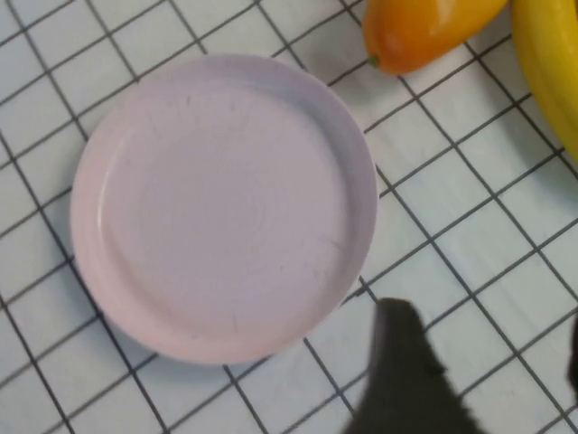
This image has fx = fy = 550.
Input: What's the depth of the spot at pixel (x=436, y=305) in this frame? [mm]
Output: About 329 mm
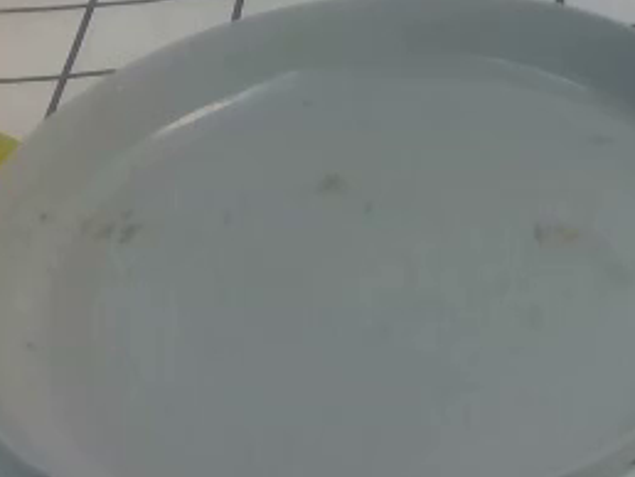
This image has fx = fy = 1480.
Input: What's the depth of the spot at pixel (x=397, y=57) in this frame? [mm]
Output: About 400 mm
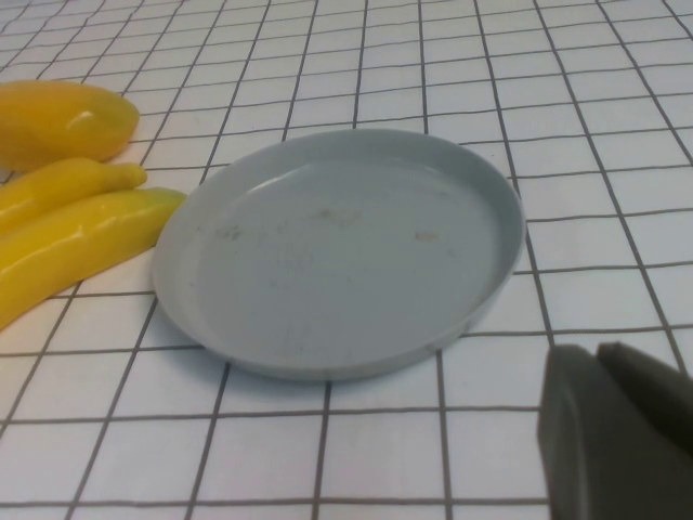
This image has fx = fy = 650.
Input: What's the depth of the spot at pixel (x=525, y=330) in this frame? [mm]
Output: About 290 mm
